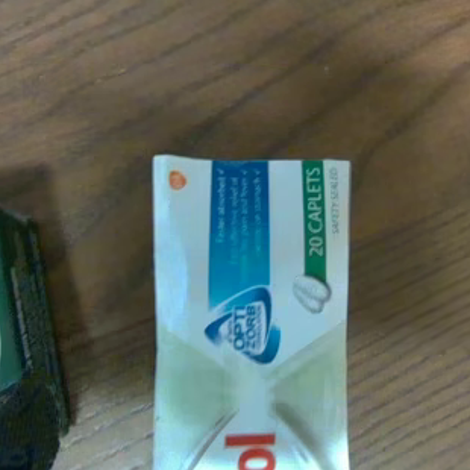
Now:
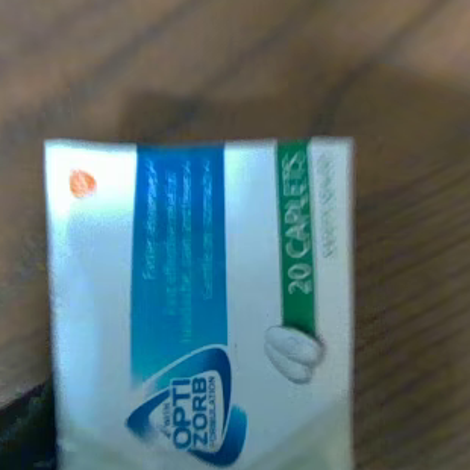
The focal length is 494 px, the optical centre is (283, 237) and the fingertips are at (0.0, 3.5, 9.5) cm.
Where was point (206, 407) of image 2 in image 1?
[255, 324]
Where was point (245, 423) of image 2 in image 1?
[279, 336]
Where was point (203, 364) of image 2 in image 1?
[254, 297]
